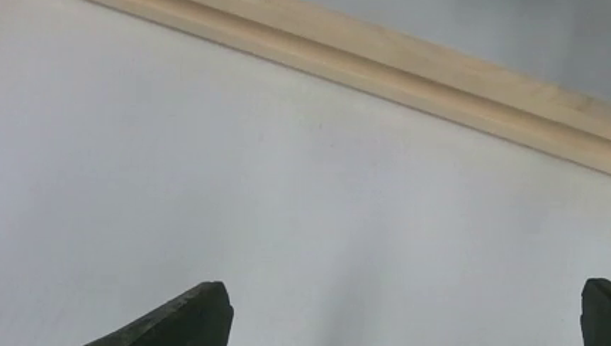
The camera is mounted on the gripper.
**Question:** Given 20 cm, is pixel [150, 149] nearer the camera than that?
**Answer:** no

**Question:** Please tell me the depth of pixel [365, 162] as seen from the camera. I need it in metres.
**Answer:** Estimated at 0.325 m.

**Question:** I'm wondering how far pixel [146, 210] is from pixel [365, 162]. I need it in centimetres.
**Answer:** 11.1 cm

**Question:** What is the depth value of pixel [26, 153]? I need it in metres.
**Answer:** 0.331 m or so.

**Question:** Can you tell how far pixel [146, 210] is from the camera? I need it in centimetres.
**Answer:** 31.6 cm from the camera.

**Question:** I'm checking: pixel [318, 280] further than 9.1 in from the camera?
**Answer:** yes

